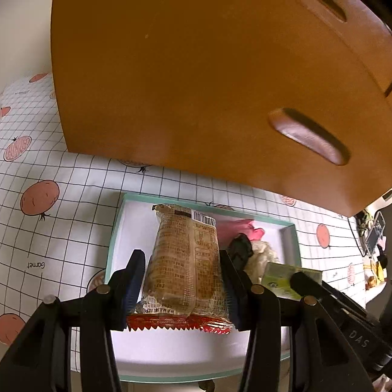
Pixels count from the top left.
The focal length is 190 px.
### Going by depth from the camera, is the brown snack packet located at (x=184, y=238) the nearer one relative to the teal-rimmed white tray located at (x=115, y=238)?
yes

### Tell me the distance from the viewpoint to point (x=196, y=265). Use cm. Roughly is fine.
around 10 cm

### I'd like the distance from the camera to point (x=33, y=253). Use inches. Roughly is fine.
around 6 in

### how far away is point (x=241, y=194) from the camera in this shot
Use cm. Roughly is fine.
around 34 cm

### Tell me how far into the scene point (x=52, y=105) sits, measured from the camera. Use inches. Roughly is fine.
around 12 in

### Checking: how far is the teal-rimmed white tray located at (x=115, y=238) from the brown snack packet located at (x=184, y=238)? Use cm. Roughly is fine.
around 13 cm

